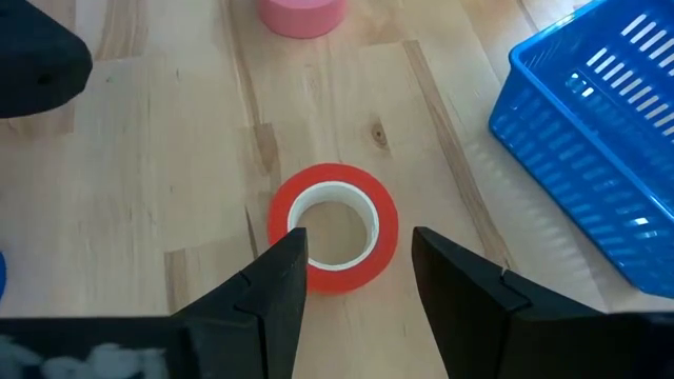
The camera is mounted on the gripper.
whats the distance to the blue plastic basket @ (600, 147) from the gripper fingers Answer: 11.9 cm
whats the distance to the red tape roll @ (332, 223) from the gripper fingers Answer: 7.6 cm
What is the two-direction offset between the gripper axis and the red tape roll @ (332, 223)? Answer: 1.2 cm to the left and 2.7 cm down
